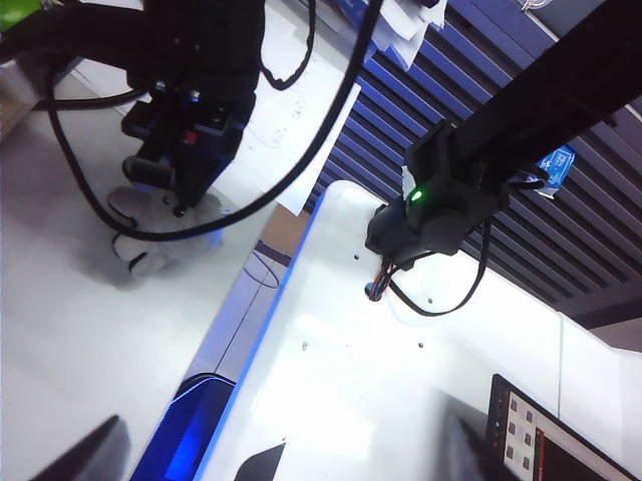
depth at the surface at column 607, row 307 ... 119.8 centimeters
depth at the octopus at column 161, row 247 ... 31.8 centimeters
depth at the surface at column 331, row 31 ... 56.3 centimeters
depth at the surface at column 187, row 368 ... 33.5 centimeters
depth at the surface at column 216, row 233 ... 36.2 centimeters
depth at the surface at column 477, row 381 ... 45.6 centimeters
